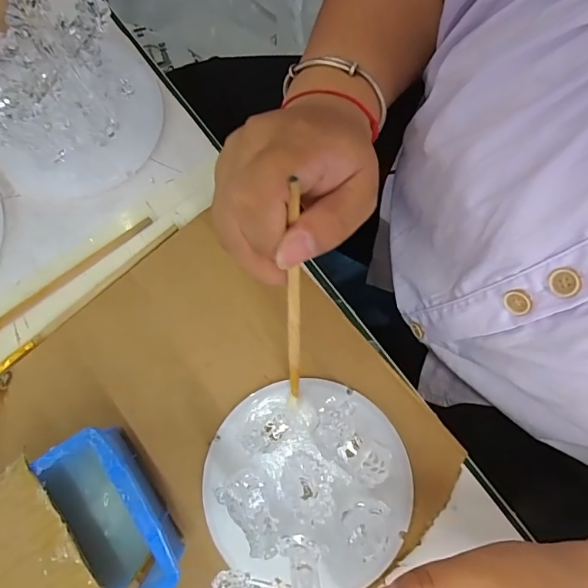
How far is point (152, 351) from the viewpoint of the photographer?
298 millimetres

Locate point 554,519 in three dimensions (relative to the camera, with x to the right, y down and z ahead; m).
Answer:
(0.205, 0.178, 0.365)

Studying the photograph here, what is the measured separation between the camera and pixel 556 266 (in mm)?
212

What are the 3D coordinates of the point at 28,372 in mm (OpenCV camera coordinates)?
(-179, 53, 288)

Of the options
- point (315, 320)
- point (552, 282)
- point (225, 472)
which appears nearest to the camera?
point (552, 282)

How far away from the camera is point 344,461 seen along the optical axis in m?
0.28

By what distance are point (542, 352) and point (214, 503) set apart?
20.6cm

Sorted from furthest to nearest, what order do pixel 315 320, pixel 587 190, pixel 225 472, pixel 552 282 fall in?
pixel 315 320
pixel 225 472
pixel 552 282
pixel 587 190

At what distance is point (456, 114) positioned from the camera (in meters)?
0.23

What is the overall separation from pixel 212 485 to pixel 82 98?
260 millimetres

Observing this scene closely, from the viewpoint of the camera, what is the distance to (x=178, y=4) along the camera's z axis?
95.3 cm

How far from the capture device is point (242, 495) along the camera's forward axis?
27.3 centimetres

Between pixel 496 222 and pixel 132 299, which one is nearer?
pixel 496 222

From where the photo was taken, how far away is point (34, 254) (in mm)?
308

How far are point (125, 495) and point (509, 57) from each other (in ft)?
0.94

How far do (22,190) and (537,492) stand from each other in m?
0.47

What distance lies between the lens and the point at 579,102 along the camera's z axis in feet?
0.59

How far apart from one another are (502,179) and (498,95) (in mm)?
38

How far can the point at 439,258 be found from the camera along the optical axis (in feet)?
0.91

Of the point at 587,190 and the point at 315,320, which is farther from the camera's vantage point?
the point at 315,320

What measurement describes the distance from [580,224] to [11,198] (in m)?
0.35

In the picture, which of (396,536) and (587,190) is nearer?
(587,190)

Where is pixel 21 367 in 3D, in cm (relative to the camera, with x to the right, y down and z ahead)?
(-18.5, 5.0, 28.9)
